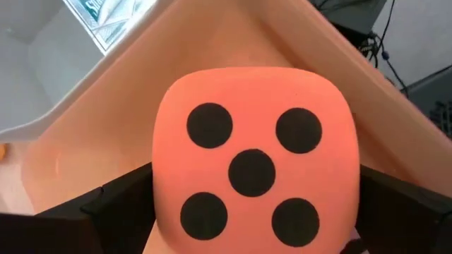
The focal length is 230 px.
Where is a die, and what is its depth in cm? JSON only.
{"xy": [256, 156], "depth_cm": 8.0}
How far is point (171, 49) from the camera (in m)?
0.141
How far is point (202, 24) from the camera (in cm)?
14.2
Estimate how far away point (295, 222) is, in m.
0.078
